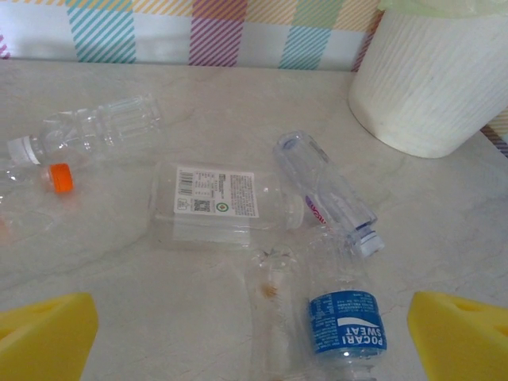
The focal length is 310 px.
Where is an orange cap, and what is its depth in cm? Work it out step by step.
Position in the image: (59, 178)
Opposite edges: (58, 164), (64, 193)
Size in pixels = sqrt((64 - 58)^2 + (193 - 164)^2) = 30 px
Physical size: about 3.1 cm
Depth = focal length * physical size / size in pixels = 310 * 3.1 / 30 = 32.0 cm
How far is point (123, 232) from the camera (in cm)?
32.6
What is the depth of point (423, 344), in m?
0.087
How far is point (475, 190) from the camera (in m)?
0.502
